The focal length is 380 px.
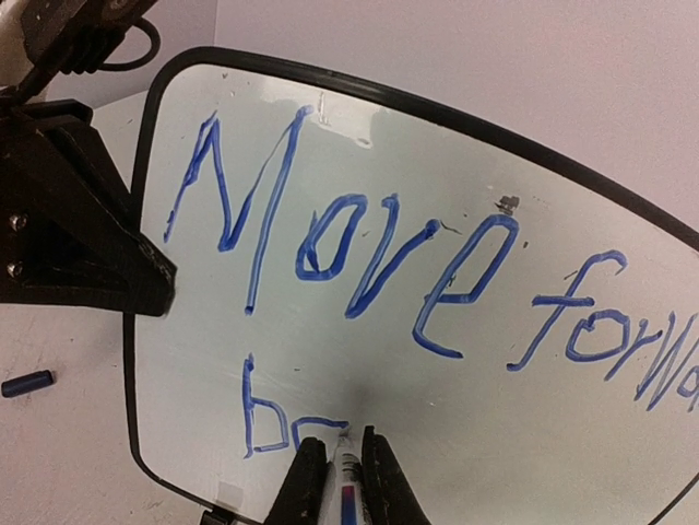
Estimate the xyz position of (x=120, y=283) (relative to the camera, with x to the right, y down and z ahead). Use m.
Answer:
(-0.081, 0.007, 0.122)

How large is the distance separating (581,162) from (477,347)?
1.333 feet

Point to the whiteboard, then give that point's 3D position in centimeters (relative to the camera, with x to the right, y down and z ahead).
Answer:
[470, 436], at (4.9, 6.6, 12.8)

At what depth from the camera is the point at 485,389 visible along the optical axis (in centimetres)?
12.1

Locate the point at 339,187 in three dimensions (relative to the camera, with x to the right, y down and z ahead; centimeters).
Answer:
(-0.1, -2.3, 11.0)

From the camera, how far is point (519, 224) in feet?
0.340

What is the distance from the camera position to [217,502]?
166 millimetres

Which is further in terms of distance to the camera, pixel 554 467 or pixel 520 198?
pixel 554 467

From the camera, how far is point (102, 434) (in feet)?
0.646

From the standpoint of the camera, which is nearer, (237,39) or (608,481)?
(608,481)

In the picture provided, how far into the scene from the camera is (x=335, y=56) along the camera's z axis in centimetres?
50.8

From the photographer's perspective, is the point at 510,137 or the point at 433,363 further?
the point at 433,363

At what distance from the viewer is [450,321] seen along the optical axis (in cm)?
11.6

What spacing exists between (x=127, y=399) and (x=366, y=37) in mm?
515

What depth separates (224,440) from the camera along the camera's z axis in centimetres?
15.0

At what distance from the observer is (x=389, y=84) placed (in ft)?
1.603

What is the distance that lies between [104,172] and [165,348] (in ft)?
0.244

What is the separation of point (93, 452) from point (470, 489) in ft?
0.733
